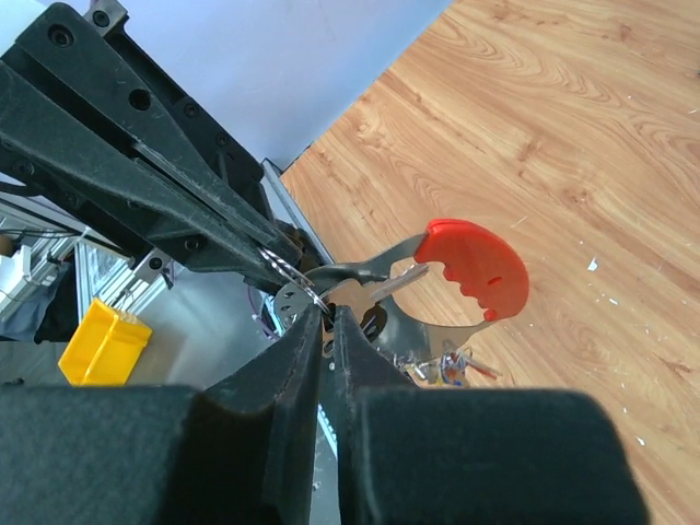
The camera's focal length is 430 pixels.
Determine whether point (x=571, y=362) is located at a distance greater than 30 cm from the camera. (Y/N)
Y.
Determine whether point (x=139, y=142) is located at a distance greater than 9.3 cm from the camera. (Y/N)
Y.
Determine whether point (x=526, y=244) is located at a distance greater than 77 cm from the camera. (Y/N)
N.
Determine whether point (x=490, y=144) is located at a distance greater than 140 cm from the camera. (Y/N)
N.
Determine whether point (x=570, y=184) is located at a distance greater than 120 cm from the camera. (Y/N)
N.
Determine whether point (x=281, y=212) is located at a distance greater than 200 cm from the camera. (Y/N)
N.
